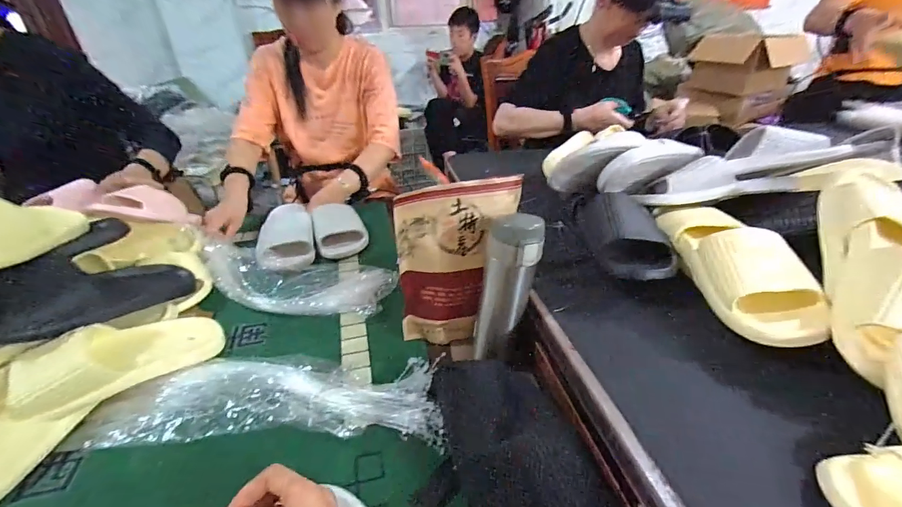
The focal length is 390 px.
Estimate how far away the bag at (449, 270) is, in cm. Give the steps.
Edge pixels: (457, 182), (457, 341)
True size ≈ 22.0 cm
Size in the image = 341 - 182 = 159 px
Distance from the camera = focal length · true size / size in the image = 390 · 22.0 / 159 = 54.0 cm
